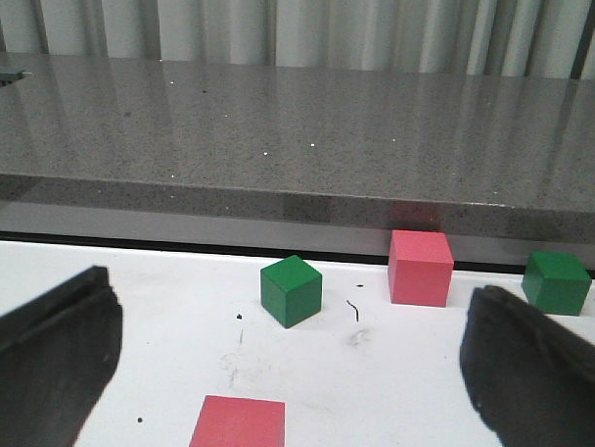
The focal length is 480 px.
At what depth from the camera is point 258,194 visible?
57.3 cm

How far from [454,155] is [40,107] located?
0.68m

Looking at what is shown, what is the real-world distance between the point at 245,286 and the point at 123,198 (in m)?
0.19

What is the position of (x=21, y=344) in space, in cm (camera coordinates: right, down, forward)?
(-3.9, 1.7, 7.0)

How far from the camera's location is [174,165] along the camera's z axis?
2.062ft

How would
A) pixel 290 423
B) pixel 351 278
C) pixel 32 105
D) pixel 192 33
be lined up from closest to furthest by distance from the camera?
pixel 290 423
pixel 351 278
pixel 32 105
pixel 192 33

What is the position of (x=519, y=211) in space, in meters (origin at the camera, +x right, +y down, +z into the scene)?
(0.251, -0.014, 0.544)

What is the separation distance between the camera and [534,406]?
8.0 cm

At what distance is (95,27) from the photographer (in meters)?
1.17

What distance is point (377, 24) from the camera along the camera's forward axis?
3.429 ft

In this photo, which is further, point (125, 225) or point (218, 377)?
point (125, 225)

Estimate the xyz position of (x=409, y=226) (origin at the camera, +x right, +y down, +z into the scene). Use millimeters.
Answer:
(134, 4, 573)

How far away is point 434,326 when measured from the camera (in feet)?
1.68

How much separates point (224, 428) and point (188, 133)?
49.2 cm

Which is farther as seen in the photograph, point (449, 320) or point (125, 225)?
point (125, 225)

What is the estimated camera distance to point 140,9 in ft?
3.69

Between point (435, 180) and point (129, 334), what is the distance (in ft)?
1.29

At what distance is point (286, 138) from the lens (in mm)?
713

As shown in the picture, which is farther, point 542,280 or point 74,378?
point 542,280

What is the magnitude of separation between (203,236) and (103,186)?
0.13 metres

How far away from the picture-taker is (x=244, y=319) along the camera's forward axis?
0.52m

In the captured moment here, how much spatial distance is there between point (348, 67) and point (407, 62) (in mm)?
137

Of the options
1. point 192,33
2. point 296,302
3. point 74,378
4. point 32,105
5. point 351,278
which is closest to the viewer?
point 74,378
